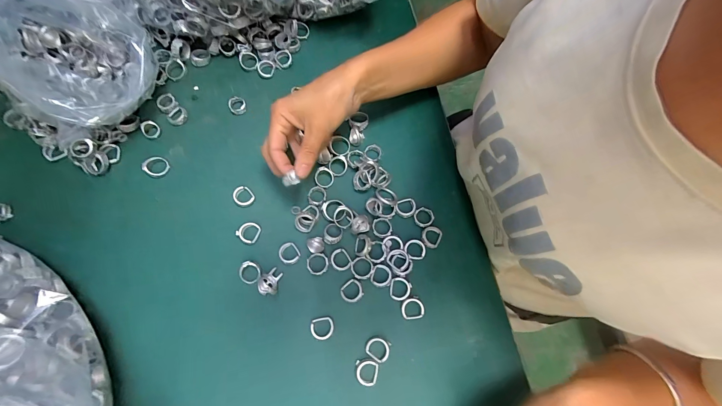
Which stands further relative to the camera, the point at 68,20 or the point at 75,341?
the point at 68,20

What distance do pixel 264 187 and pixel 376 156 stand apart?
0.465 ft

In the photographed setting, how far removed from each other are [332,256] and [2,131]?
439mm

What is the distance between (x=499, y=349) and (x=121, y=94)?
518mm

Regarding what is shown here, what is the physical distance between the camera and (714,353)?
0.548 ft

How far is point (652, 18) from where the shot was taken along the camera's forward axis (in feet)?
0.525

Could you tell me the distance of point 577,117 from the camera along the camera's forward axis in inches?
7.50

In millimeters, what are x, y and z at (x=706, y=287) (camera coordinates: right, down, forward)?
(176, 43, 156)

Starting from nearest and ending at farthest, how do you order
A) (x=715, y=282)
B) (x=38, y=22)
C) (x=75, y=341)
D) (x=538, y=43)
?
(x=715, y=282)
(x=538, y=43)
(x=75, y=341)
(x=38, y=22)

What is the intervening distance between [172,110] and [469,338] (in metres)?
0.449

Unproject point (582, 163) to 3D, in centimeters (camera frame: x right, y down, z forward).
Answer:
(13.6, -2.4, 18.8)

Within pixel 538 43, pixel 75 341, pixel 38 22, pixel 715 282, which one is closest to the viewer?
pixel 715 282

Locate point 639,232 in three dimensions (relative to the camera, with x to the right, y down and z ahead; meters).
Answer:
(0.154, 0.016, 0.169)

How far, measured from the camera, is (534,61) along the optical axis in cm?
21.1

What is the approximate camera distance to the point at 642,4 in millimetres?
165

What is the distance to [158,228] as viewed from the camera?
350 millimetres

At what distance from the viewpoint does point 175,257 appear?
0.341 meters

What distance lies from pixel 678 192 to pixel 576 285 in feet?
0.265

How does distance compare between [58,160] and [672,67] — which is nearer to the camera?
[672,67]

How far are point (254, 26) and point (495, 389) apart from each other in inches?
20.54

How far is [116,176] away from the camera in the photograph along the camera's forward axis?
0.370 meters

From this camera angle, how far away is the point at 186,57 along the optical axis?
41.9cm
